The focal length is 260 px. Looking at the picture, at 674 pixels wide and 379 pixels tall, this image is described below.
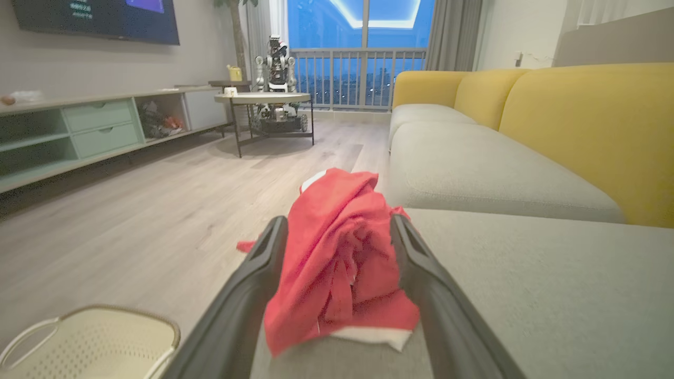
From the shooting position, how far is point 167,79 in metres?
2.165

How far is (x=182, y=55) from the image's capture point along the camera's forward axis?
2.287 meters

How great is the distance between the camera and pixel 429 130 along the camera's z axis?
122.4 cm

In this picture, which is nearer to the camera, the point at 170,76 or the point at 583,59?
the point at 583,59

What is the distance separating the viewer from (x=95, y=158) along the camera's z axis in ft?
4.814

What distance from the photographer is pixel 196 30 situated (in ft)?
7.868

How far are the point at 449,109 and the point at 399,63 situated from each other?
1.411 meters

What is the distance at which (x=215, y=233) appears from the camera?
1060mm

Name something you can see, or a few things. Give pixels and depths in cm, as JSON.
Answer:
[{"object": "garment", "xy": [342, 263], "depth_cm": 24.4}, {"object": "basket", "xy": [90, 342], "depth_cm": 58.5}]

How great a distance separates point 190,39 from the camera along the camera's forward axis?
2.338m

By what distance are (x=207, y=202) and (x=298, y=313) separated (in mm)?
1249

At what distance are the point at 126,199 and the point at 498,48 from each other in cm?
290.6

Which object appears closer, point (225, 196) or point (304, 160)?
point (225, 196)

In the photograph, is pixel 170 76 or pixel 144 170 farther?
pixel 170 76

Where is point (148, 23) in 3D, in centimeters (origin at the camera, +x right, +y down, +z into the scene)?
(-138.2, -116.9, 185.9)

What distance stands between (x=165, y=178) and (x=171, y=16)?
4.693 feet

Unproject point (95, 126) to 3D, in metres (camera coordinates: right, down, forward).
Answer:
(-1.411, -0.320, 1.474)

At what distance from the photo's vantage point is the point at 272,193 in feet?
4.556
